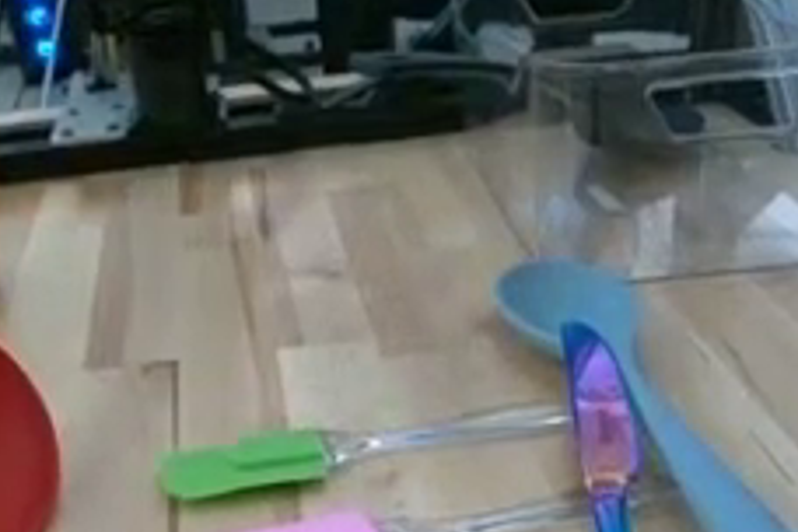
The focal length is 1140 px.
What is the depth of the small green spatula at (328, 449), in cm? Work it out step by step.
Real size ~ 12.8 cm
Endpoints: (159, 478), (566, 410)
Size in pixels = sqrt((566 - 159)**2 + (478 - 410)**2) = 413 px
Distance from the camera = focal length * real size / size in pixels = 1140 * 12.8 / 413 = 35.3 cm
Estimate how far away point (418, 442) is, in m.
0.347
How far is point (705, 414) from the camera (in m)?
0.353
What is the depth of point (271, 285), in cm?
43.9
